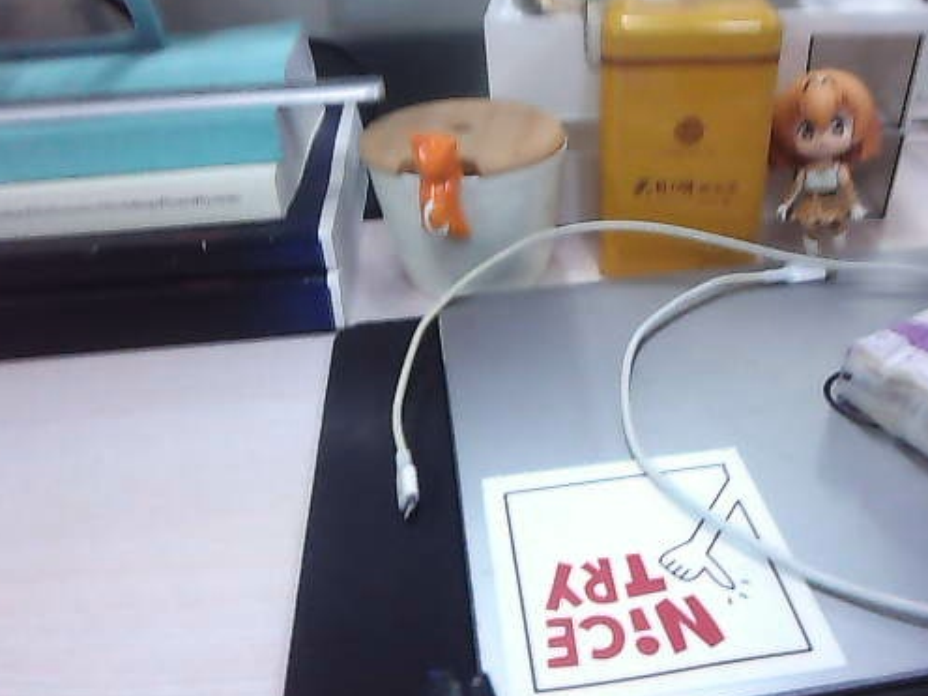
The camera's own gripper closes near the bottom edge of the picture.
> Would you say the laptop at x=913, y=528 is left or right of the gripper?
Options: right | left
right
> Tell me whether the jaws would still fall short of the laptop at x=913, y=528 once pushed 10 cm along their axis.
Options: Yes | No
Yes
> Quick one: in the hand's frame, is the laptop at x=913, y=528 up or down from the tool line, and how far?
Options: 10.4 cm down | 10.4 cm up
10.4 cm down
